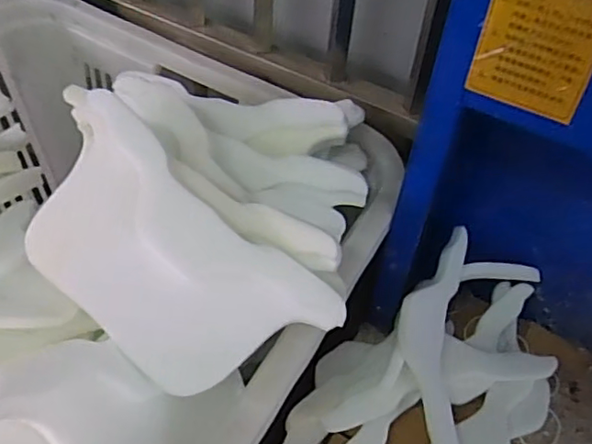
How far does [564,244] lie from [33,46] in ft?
2.276

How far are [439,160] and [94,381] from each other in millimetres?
324

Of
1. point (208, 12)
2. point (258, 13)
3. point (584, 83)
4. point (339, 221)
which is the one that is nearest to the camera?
point (584, 83)

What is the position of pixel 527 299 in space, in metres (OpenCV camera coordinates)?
(0.257, 0.086, 0.658)

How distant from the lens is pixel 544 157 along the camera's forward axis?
1.994ft

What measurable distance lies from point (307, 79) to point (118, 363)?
15.27 inches

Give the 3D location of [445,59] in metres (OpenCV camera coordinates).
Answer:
(0.114, -0.124, 0.453)

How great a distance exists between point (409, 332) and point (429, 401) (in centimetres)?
6.6

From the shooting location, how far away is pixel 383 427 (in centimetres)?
55.9

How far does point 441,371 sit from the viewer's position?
0.576 metres

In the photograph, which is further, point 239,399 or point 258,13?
point 258,13

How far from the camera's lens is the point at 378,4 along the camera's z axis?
0.710m

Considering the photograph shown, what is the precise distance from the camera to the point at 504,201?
637mm

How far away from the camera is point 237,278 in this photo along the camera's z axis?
447 mm

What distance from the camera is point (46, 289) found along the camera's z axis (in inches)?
18.23

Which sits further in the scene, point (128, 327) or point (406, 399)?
point (406, 399)

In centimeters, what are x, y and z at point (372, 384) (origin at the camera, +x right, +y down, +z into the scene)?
(7.1, 15.3, 55.4)

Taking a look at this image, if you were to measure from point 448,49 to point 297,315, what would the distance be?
230 millimetres

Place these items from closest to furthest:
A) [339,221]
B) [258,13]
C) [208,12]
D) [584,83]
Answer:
[584,83] → [339,221] → [258,13] → [208,12]

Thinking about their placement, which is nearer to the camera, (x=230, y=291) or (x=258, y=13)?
(x=230, y=291)

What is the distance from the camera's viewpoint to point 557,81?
1.369 feet

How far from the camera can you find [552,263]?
63.7cm

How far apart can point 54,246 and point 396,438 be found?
0.351 m
